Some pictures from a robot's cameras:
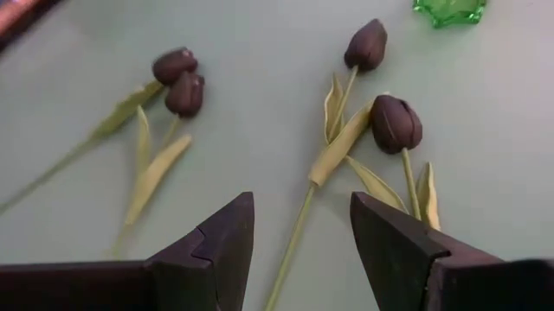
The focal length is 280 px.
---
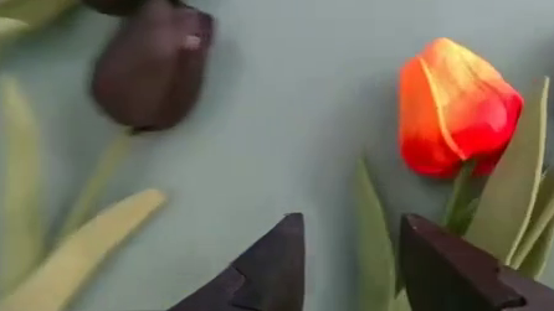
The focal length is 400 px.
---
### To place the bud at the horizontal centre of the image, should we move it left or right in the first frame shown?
left

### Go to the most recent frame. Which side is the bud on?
left

